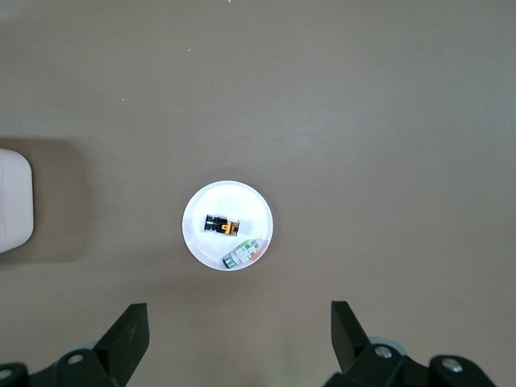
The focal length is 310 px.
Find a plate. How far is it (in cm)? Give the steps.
Position in the image: (234, 201)
Edges: (182, 225), (272, 225)
Size in pixels = 272 − 182 = 90 px
Actual size ≈ 18.6 cm
Distance from the camera = focal length × actual size / size in pixels = 310 × 18.6 / 90 = 64.1 cm
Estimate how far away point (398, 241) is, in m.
0.66
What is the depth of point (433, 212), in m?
0.66
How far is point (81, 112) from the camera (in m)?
0.63
